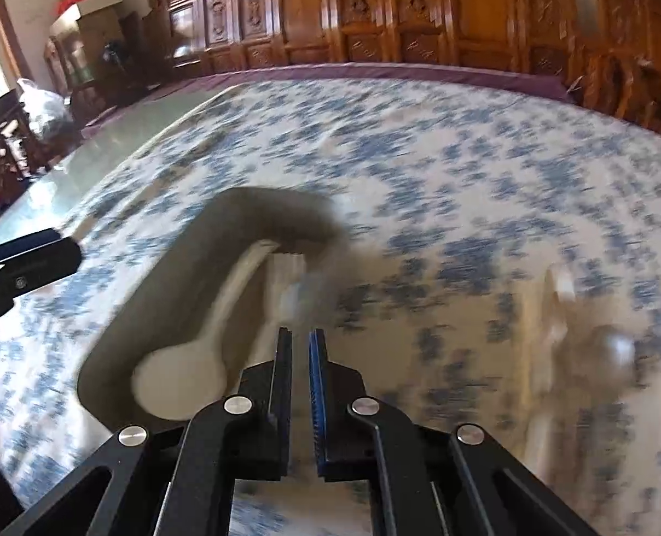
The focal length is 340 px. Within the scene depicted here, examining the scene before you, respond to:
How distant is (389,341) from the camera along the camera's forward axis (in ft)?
0.716

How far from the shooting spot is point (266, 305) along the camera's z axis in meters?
0.249

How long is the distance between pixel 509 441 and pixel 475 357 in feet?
0.202

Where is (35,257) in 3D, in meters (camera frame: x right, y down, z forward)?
(-0.133, -0.004, 0.110)

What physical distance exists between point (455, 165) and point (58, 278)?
1.224 ft

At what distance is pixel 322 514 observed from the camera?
147 millimetres

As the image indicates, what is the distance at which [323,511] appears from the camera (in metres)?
0.148

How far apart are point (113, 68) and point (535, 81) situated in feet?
6.566

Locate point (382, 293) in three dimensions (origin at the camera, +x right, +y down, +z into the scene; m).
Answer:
(0.039, 0.019, 0.246)

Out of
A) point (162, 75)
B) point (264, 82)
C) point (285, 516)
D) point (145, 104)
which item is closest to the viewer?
point (285, 516)

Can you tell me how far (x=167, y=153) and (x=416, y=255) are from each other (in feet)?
1.448

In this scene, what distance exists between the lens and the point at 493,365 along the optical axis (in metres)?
0.194

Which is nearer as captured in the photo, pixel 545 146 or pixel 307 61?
pixel 545 146

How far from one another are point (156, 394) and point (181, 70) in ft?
6.041

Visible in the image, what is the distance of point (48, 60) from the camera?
115.3 centimetres

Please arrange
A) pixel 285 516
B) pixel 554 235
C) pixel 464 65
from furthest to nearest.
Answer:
pixel 464 65 → pixel 554 235 → pixel 285 516

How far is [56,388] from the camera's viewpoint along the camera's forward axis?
0.207m

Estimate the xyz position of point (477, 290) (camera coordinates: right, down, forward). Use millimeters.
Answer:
(110, 18, 234)

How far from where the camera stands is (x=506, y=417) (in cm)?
16.9

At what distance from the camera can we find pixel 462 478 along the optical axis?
58mm

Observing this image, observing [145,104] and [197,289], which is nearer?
[197,289]

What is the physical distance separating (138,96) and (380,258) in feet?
5.983

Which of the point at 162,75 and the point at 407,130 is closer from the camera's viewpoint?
the point at 407,130
